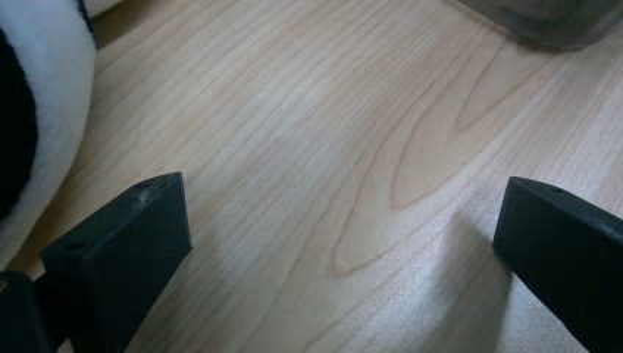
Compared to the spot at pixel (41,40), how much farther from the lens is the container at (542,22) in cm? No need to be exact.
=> about 7 cm
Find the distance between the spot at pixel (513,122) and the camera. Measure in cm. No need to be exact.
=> about 11 cm
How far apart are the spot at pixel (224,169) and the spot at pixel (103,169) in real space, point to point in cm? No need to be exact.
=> about 4 cm
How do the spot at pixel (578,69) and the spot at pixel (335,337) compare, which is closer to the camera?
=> the spot at pixel (335,337)
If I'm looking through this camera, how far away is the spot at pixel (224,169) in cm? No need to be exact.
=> about 11 cm
